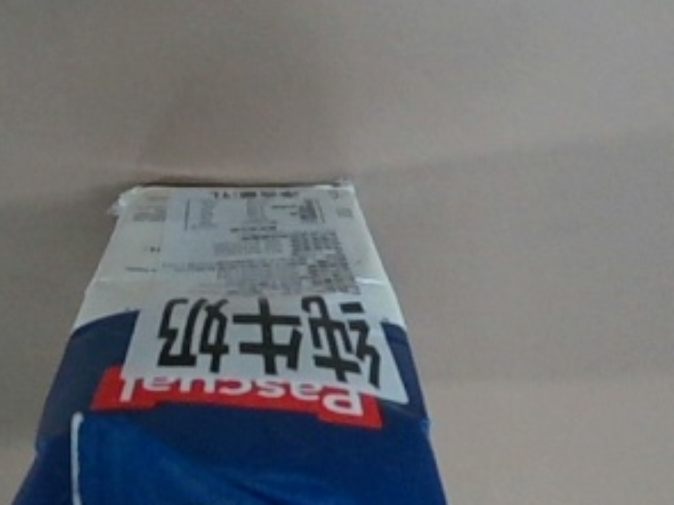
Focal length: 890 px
### Range to the spot at 622,46?
Approximately 27.3 cm.

### Point to the milk, then give the depth in cm.
247,469, 13.5 cm

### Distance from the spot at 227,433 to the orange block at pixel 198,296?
No orange block in view, so I can't say.

